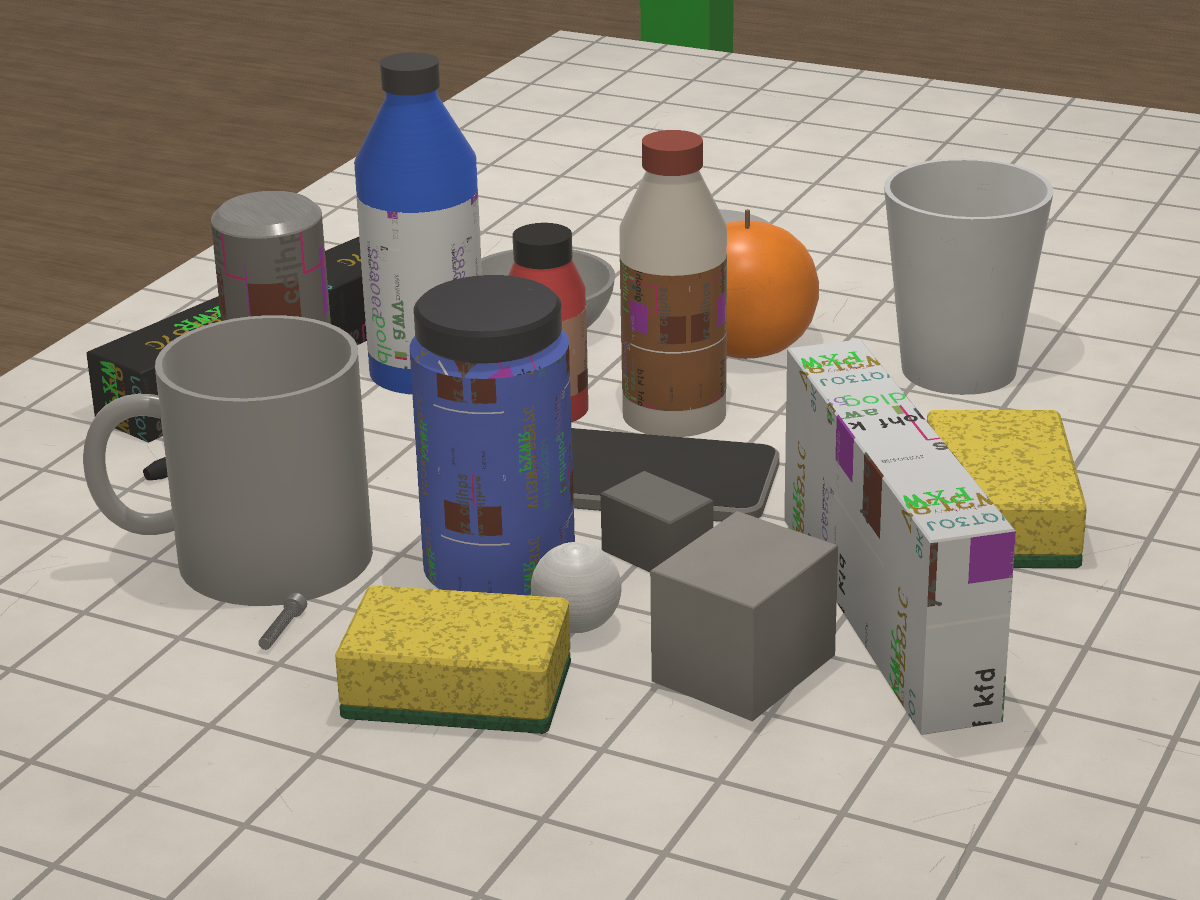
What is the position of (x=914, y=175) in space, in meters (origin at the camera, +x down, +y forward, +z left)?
(-0.145, 1.265, -0.166)

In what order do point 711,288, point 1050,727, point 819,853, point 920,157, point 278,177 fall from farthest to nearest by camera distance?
point 278,177
point 920,157
point 711,288
point 1050,727
point 819,853

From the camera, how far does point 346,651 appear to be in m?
0.983

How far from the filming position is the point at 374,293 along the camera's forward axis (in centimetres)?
125.3

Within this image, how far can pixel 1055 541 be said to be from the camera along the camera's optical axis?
1.087m

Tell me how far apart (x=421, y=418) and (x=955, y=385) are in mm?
337

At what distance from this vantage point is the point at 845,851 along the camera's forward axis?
910 millimetres

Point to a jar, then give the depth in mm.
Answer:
(491, 431), 1028 mm

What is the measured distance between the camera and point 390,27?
457.0 cm

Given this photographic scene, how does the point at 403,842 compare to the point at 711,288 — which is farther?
the point at 711,288

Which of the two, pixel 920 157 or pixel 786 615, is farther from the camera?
pixel 920 157

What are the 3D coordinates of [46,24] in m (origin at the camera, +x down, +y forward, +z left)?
(-0.824, 4.634, 1.072)

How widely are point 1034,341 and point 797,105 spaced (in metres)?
0.408

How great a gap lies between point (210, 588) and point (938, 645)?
0.337 metres

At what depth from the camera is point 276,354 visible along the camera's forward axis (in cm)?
111.8

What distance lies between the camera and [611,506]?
1100 mm

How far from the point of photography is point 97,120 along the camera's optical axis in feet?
13.560

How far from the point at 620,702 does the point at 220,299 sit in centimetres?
30.5

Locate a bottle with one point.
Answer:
(411, 210)
